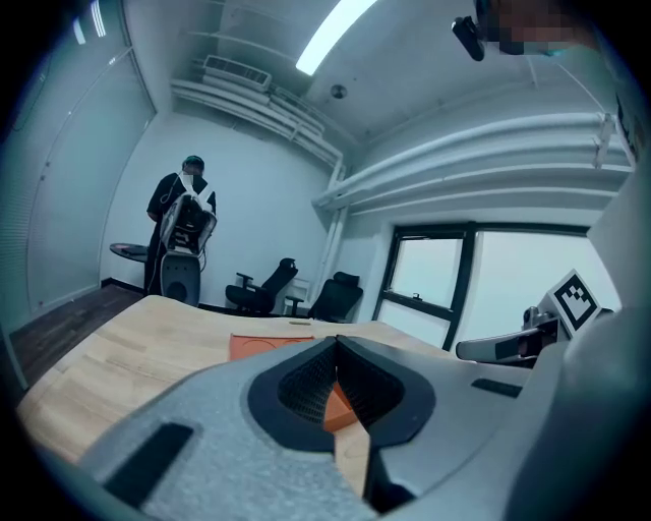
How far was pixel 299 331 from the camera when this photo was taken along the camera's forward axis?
0.637 metres

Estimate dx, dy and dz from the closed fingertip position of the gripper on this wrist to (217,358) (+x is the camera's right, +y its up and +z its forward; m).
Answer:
(-0.298, -0.199, 0.194)

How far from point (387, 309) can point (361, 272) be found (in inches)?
21.82

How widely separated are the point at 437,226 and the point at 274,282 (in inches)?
79.93

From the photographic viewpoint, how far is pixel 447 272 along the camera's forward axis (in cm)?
129.1

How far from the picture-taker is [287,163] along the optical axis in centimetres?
209.8

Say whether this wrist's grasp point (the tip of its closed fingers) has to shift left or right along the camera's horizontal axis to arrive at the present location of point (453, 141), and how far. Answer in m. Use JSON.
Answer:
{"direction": "right", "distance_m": 0.784}

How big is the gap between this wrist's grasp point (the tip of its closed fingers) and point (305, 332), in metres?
0.603

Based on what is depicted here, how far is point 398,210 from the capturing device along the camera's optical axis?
160.7cm

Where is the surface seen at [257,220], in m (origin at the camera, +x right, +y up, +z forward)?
(-0.993, 0.556, 1.969)

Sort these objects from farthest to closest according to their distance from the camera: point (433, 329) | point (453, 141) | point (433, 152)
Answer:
point (433, 329), point (433, 152), point (453, 141)

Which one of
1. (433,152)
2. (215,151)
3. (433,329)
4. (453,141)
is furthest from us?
(215,151)

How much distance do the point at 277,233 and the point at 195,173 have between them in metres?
1.323

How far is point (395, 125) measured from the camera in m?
1.703

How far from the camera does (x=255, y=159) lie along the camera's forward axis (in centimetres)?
184.7

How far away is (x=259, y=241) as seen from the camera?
2.009 meters

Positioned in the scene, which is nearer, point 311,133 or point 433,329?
point 433,329

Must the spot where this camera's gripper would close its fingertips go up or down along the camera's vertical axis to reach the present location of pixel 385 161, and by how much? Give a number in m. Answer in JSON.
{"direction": "up", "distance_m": 0.932}

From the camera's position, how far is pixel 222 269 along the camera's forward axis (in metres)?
1.774

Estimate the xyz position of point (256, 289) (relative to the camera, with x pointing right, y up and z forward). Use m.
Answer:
(-0.781, -0.308, 1.538)

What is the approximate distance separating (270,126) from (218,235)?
1.650 metres

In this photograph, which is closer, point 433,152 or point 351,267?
point 433,152

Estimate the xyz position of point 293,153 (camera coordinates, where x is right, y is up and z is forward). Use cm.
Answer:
(-58.1, 171.3, 212.5)

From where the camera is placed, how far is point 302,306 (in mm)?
1990

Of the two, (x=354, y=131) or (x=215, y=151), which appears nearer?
(x=215, y=151)

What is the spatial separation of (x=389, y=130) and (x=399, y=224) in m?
1.425

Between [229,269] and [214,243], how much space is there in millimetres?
386
